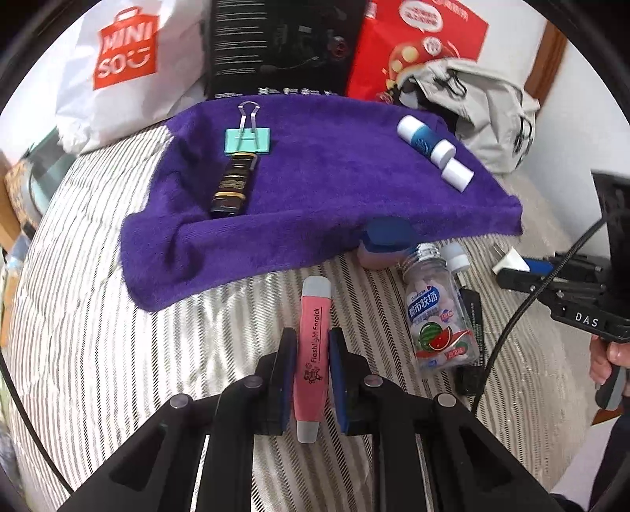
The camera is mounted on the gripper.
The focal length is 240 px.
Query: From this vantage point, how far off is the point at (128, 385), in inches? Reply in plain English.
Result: The estimated depth of the point at (128, 385) from the camera is 4.0 inches.
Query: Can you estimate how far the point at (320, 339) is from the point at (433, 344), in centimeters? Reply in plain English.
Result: The Euclidean distance from the point at (433, 344) to the point at (320, 339) measures 6.4 centimeters.
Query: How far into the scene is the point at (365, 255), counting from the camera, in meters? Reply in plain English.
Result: The point at (365, 255) sits 0.149 meters from the camera.
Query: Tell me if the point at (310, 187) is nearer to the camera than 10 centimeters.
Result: No
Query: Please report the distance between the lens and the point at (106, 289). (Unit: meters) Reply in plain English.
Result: The point at (106, 289) is at a depth of 0.127 meters.
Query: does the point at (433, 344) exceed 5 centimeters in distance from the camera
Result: Yes
